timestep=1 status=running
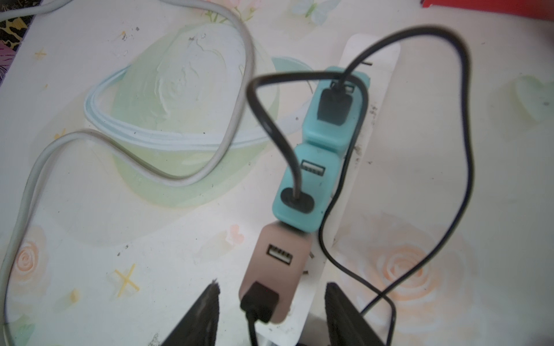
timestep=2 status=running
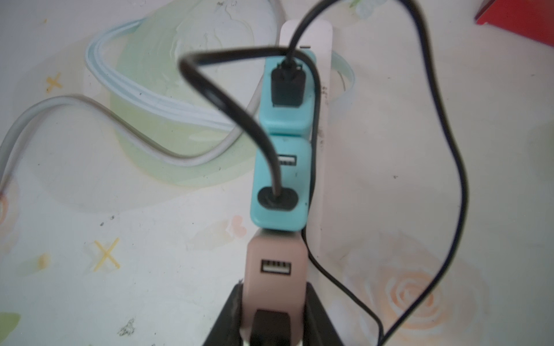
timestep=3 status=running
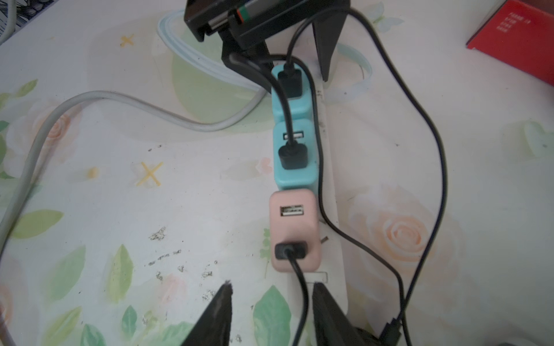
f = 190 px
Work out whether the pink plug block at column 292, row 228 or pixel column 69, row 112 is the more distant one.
pixel column 69, row 112
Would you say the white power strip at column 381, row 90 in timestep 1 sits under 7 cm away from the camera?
No.
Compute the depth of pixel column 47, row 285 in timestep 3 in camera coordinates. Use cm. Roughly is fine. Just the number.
17
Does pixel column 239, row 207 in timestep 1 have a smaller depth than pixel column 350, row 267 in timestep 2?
No.
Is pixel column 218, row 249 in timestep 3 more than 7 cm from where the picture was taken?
Yes.
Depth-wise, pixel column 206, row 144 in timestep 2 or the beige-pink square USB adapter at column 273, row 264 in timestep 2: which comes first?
beige-pink square USB adapter at column 273, row 264 in timestep 2
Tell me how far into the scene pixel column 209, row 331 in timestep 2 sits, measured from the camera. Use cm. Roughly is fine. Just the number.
15
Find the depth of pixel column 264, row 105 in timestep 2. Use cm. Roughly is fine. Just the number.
10
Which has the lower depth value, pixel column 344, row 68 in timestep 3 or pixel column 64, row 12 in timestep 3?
pixel column 344, row 68 in timestep 3
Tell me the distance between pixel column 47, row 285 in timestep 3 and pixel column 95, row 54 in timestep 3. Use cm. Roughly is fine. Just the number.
25
